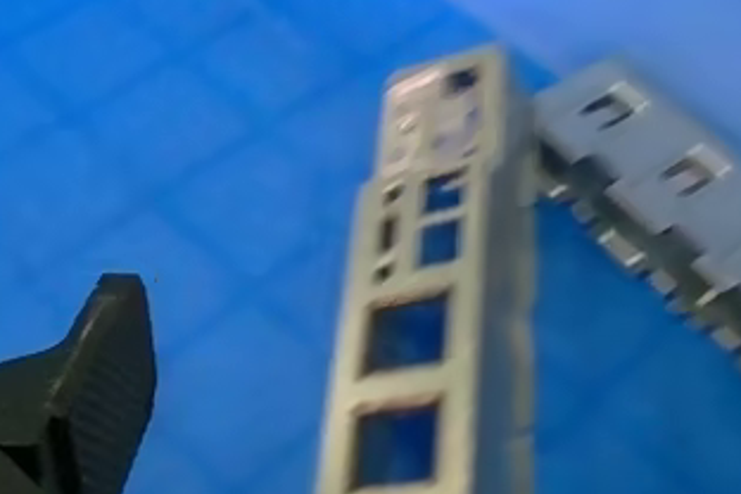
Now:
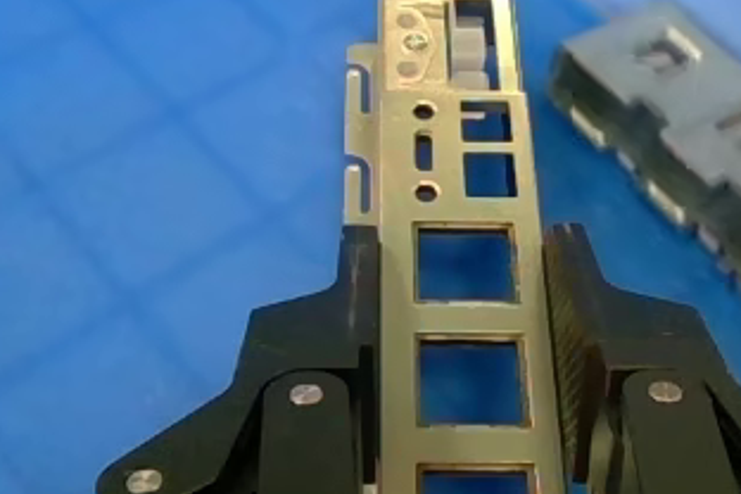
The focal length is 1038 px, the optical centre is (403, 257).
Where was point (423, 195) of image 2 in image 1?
[382, 275]
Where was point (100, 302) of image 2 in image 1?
hidden
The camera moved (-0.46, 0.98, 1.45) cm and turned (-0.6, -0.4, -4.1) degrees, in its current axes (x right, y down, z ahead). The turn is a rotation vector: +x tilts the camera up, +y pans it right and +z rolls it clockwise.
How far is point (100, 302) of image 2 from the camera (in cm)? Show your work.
Match in image 1: hidden, so can't triangulate
Estimated depth ~ 18.5 cm
